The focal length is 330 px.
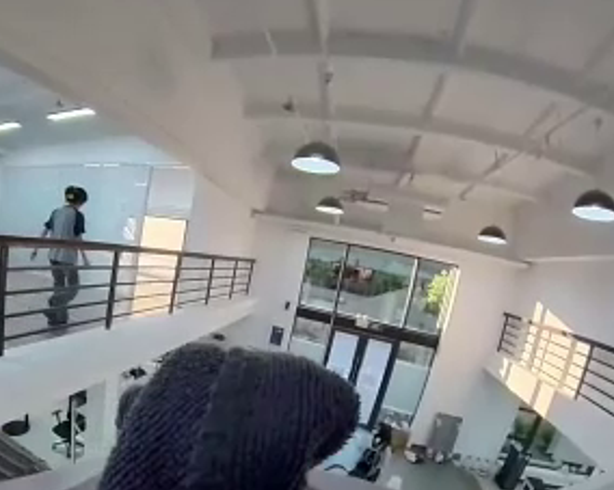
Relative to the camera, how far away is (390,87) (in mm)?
4218

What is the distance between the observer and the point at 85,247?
7.485ft

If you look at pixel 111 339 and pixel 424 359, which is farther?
pixel 424 359

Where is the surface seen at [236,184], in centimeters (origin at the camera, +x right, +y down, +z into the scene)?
(-117.6, -107.3, 565.2)

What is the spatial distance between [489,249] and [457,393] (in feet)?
10.439

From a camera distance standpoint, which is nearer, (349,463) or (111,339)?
(111,339)

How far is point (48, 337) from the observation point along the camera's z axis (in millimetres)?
2065

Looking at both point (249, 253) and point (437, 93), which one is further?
point (249, 253)

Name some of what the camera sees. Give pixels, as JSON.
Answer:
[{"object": "cloth", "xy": [204, 475]}]

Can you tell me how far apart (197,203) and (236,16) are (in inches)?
101.55

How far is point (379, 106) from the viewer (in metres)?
4.691

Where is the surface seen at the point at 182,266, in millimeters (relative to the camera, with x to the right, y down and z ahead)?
(-1691, 267, 4281)

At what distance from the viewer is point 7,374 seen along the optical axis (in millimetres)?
1396

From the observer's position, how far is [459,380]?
6.980m

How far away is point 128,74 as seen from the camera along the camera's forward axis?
2.498 metres

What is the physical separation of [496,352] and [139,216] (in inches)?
301.21

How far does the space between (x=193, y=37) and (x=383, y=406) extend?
25.979 ft

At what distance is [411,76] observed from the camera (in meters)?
3.940
